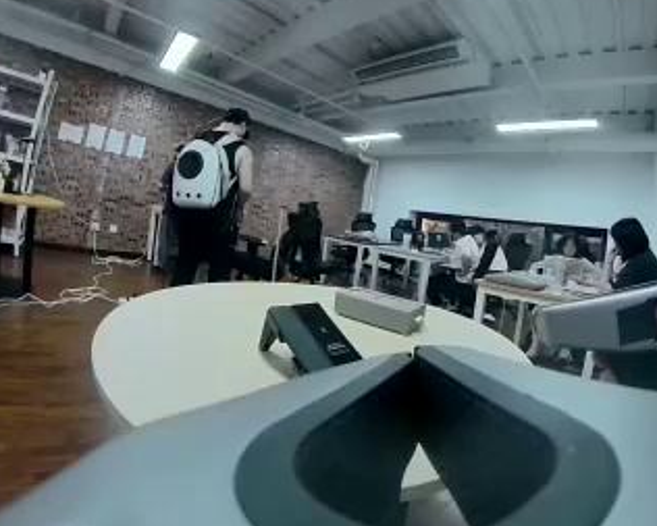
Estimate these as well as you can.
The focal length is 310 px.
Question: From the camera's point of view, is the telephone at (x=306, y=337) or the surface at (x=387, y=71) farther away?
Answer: The surface at (x=387, y=71).

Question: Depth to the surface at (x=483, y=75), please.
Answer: 2.51 m.

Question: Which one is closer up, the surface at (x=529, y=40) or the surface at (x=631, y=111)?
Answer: The surface at (x=529, y=40).

